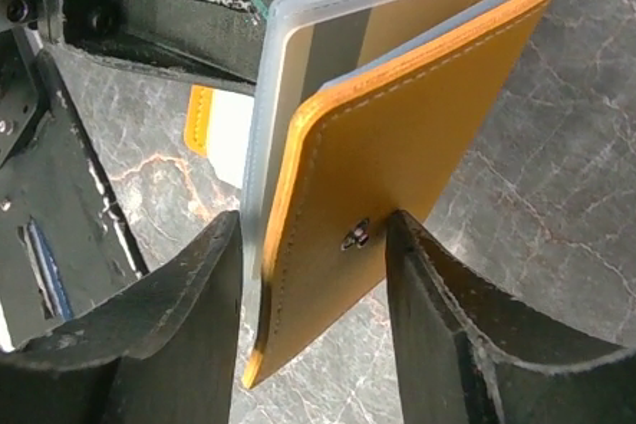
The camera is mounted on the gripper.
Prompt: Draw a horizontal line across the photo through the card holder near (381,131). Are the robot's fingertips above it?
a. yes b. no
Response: b. no

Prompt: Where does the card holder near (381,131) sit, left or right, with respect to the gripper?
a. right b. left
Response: a. right

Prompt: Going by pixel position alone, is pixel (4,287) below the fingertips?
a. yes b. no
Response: a. yes

